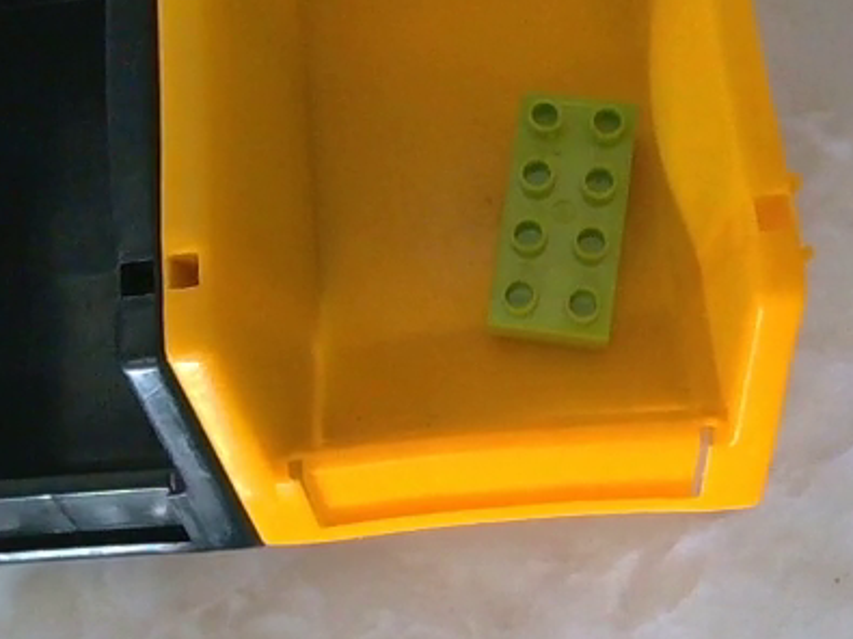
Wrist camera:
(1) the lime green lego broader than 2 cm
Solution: yes
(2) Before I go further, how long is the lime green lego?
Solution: ~6.3 cm
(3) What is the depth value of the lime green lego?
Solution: ~22.1 cm
